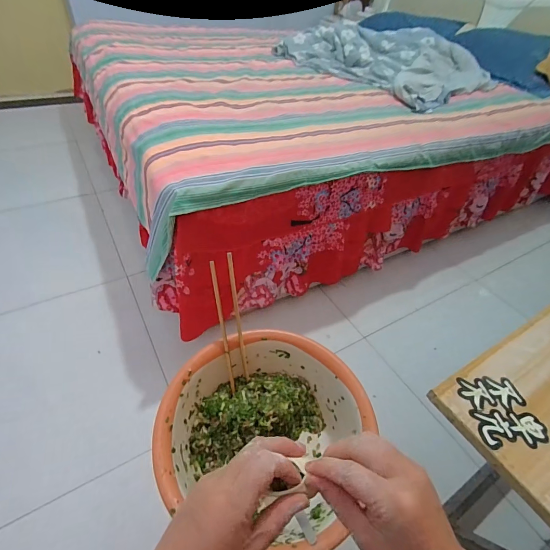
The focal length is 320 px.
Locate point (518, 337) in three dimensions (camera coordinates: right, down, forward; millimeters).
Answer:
(319, 81, 423)

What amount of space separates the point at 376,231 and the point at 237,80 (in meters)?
0.759

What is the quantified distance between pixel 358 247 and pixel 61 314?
96.2 cm

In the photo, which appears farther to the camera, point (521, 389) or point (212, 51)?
point (212, 51)

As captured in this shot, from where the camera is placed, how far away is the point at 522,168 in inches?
52.64

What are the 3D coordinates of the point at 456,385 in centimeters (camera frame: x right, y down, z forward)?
(20.6, 12.6, 36.7)

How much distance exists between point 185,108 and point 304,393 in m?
0.848

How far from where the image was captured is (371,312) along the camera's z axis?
1.176 metres

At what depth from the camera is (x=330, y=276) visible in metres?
1.095

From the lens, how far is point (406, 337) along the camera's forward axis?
111.5cm

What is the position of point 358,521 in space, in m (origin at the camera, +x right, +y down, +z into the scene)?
(0.062, 0.181, 0.237)

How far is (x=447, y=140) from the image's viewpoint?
1.029m

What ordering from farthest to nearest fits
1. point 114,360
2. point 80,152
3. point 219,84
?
point 80,152, point 219,84, point 114,360

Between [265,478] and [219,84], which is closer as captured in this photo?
[265,478]

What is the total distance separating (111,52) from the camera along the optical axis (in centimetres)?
130.0

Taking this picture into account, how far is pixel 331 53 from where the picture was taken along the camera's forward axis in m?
1.521

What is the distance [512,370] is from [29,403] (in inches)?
40.38

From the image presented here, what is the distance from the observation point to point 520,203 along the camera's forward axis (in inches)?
60.62

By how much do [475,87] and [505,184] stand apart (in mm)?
449

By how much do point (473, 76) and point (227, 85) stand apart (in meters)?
1.288

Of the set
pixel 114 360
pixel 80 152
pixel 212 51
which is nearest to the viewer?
pixel 114 360

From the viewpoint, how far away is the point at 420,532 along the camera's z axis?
212 mm

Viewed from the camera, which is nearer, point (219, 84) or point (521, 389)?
point (521, 389)
